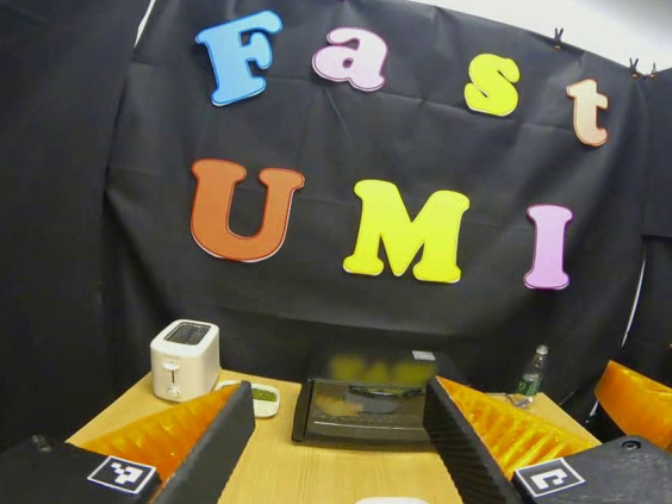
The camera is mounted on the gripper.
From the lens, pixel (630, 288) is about 92.9 cm away.
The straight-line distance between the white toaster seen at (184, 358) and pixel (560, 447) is 73.6 cm.
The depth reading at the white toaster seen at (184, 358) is 69.5 cm.
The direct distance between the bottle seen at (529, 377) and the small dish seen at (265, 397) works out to 62.8 cm.
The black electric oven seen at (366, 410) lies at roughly 64.2 cm from the camera.
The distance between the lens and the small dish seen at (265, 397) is 81.4 cm.
